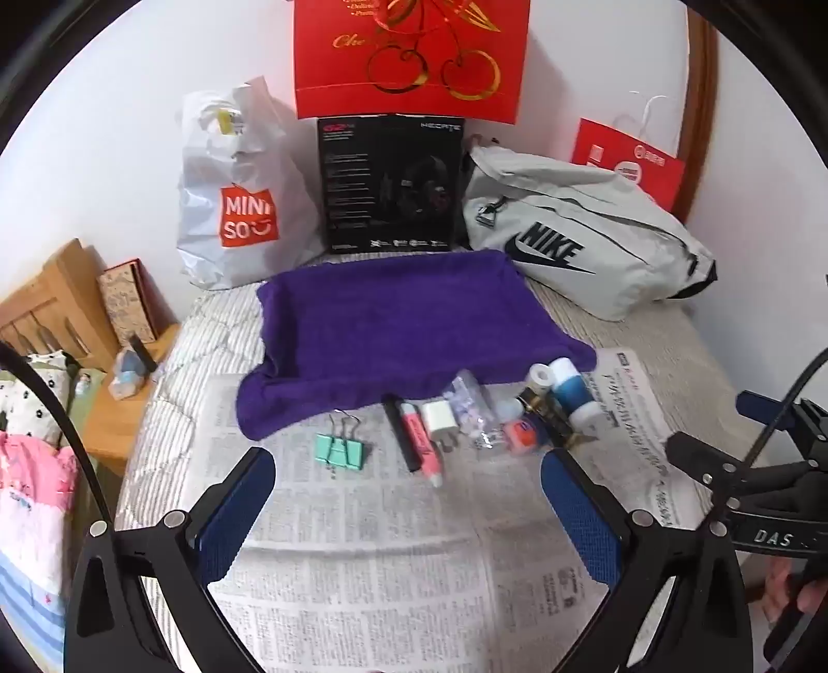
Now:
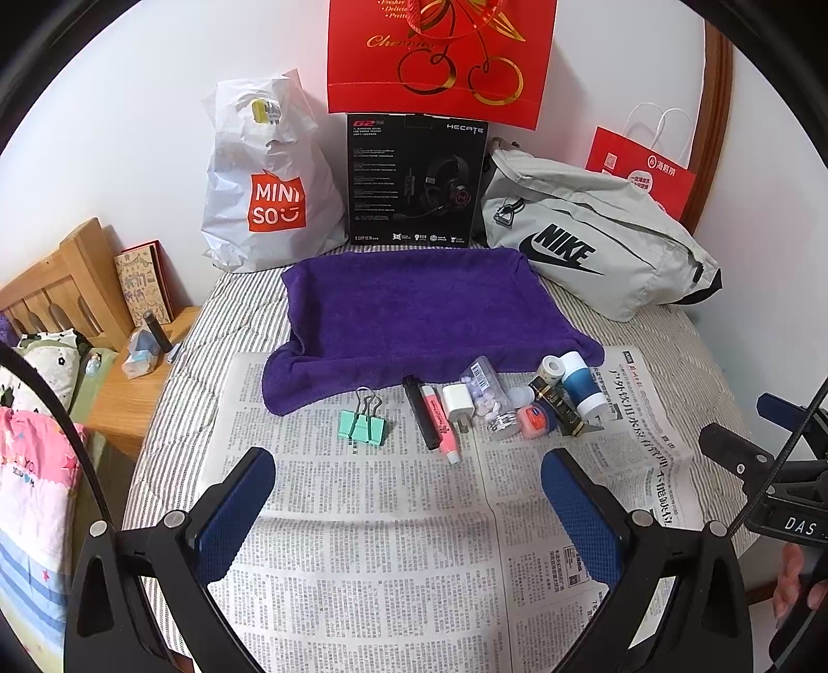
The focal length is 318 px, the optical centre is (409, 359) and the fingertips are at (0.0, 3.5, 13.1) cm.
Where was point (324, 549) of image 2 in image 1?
[304, 580]
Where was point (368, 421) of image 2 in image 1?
[344, 445]
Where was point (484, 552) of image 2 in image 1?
[470, 579]
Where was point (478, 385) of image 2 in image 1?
[461, 401]
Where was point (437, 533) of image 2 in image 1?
[420, 562]
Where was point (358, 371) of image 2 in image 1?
[334, 391]
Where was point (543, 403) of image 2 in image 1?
[532, 416]
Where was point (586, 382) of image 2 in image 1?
[578, 391]
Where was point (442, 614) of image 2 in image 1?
[429, 643]
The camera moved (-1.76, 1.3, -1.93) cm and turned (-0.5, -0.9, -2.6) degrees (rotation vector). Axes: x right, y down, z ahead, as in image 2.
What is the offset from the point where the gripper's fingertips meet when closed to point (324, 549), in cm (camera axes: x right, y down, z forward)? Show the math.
Same point in image 1: (304, 580)
Lens distortion: too large to triangulate
Depth ≈ 21.1 cm
Right of the camera ≈ -6.7 cm
Down from the camera ≈ 14.9 cm
Offset = (right, down, depth) - fingertips = (-6.7, 14.9, 21.1) - (0.0, 3.5, 13.1) = (-6.7, 11.4, 8.0) cm
Would the fingertips close on that exact spot? no
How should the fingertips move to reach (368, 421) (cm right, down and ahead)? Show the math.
Same point in image 1: (344, 445)
Lens distortion: too large to triangulate
Depth ≈ 28.5 cm
Right of the camera ≈ -3.8 cm
Down from the camera ≈ 5.7 cm
Offset = (right, down, depth) - fingertips = (-3.8, 5.7, 28.5) - (0.0, 3.5, 13.1) = (-3.8, 2.2, 15.4) cm
Would the fingertips close on that exact spot? no
